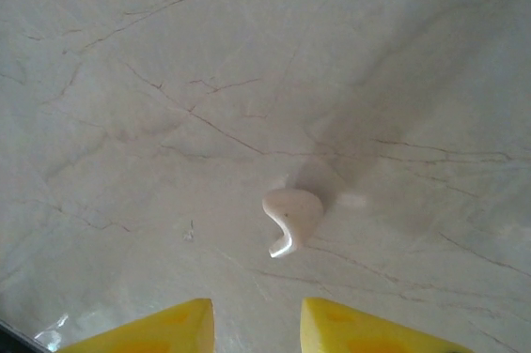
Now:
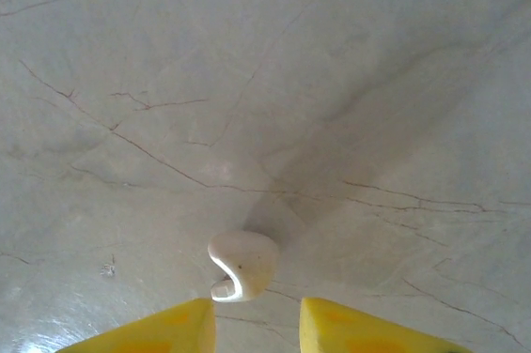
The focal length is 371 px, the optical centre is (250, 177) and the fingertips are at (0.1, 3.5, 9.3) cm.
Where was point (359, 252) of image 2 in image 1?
[396, 207]
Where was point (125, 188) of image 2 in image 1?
[200, 160]
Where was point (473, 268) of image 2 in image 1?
[508, 219]
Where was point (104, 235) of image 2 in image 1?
[185, 202]
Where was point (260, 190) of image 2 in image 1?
[306, 153]
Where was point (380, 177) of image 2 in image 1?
[406, 134]
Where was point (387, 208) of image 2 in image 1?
[417, 163]
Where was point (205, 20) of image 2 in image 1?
[255, 14]
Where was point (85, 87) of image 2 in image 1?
[171, 79]
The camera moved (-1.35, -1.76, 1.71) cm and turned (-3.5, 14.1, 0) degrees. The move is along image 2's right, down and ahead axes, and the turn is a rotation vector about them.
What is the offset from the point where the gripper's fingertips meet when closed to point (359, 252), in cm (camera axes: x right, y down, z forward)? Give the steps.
Match in image 1: (396, 207)
Lens distortion: small
With the camera's turn undone = (396, 207) rotated by (3.5, -14.1, 0) degrees = (298, 183)
Parallax in y = 183 - 252 = -69 px
Pixels from centre = 183 - 177 = 6 px
Depth = (focal length × move down - pixels from centre × move ahead) / parallax = (371 × (-1.76) - 6 × 1.71) / (-69) = (-652.96 - 10.26) / (-69) = -663.22 / (-69) = 9.6 cm
Right of the camera = (x - centre x) × depth / focal length = (359 - 250) × 9.6 / 371 = 2.8 cm
Down from the camera = (y - centre y) × depth / focal length = (252 - 177) × 9.6 / 371 = 1.9 cm
Offset = (right, down, depth) - fingertips = (2.8, 1.9, 9.6) - (0.1, 3.5, 9.3) = (2.7, -1.6, 0.3) cm
Between the fingers? maybe
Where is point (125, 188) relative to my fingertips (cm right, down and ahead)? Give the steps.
Match in image 1: (200, 160)
Lens distortion: small
With the camera's turn undone = (200, 160) rotated by (3.5, -14.1, 0) degrees = (101, 135)
Parallax in y = 135 - 188 = -53 px
Pixels from centre = 135 - 177 = -42 px
Depth = (focal length × move down - pixels from centre × move ahead) / parallax = (371 × (-1.76) - (-42) × 1.71) / (-53) = (-652.96 - (-71.82)) / (-53) = -581.14 / (-53) = 11.0 cm
Right of the camera = (x - centre x) × depth / focal length = (125 - 250) × 11.0 / 371 = -3.7 cm
Down from the camera = (y - centre y) × depth / focal length = (188 - 177) × 11.0 / 371 = 0.3 cm
Offset = (right, down, depth) - fingertips = (-3.7, 0.3, 11.0) - (0.1, 3.5, 9.3) = (-3.8, -3.2, 1.7) cm
Between the fingers? no
